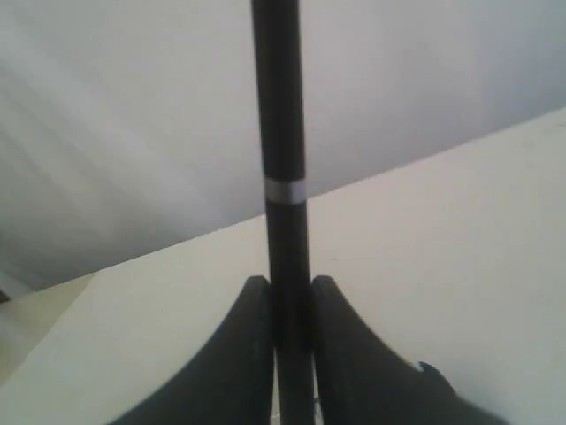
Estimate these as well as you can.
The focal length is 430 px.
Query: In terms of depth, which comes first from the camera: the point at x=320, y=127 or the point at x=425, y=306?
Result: The point at x=425, y=306
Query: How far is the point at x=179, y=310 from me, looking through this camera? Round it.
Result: Approx. 64cm
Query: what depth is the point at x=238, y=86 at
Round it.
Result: Approx. 66cm
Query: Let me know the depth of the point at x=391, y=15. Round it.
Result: Approx. 51cm
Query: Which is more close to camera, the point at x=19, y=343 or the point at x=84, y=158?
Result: The point at x=84, y=158
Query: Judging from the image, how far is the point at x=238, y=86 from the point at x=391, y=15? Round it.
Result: Approx. 24cm
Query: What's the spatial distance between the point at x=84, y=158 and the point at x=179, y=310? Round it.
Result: Approx. 41cm
